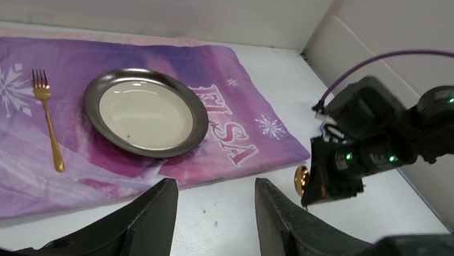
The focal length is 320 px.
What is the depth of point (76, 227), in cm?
41.5
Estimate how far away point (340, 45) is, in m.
0.981
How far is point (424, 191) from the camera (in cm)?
81.5
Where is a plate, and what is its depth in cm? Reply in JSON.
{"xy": [146, 111], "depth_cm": 58.5}
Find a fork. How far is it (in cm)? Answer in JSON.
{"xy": [40, 83], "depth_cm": 53.6}
